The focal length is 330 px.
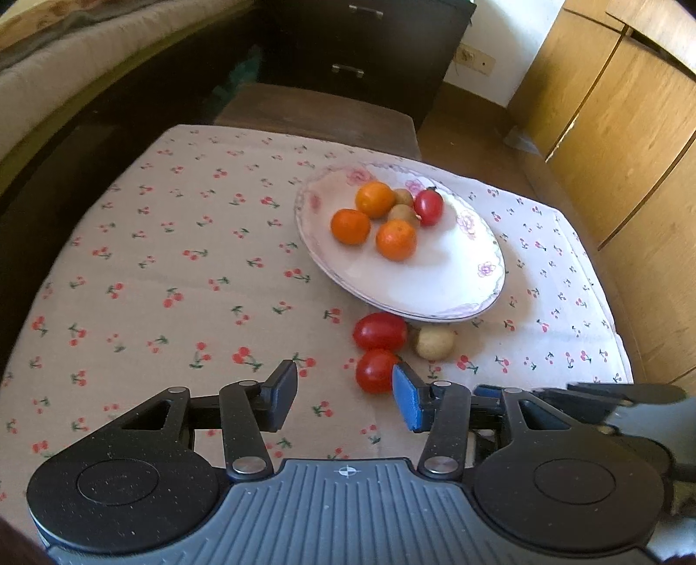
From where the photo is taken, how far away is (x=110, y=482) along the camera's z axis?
45mm

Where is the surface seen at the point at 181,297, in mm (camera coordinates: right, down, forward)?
(-116, 2, 208)

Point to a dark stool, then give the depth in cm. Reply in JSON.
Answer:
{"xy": [322, 111], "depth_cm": 41.8}

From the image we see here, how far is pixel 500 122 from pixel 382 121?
3.695 ft

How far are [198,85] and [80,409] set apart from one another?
571mm

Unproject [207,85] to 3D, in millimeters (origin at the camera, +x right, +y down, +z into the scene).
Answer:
(-280, -420, 512)

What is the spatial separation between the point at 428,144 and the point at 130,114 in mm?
905

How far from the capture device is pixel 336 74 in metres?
0.80

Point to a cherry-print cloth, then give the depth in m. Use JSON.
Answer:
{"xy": [174, 270], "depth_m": 0.218}

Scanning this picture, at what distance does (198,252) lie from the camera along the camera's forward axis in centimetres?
23.3

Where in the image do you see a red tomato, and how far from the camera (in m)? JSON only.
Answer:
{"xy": [429, 207], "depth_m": 0.295}

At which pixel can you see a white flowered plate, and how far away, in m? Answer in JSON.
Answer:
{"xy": [440, 278], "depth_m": 0.274}

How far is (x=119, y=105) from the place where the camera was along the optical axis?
256 millimetres

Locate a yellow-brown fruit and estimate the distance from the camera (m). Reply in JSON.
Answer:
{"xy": [434, 343], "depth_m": 0.217}

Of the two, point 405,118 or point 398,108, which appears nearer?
point 405,118

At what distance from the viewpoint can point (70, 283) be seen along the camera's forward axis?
0.596ft

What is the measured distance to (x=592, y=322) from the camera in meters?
0.30

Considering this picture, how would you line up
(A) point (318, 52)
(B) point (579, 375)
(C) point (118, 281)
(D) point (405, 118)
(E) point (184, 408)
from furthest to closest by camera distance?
(A) point (318, 52), (D) point (405, 118), (B) point (579, 375), (C) point (118, 281), (E) point (184, 408)

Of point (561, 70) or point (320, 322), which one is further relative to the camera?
point (561, 70)

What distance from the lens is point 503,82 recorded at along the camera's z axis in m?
1.08

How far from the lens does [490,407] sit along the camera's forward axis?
8.9 cm

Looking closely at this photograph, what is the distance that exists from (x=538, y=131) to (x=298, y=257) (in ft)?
3.94
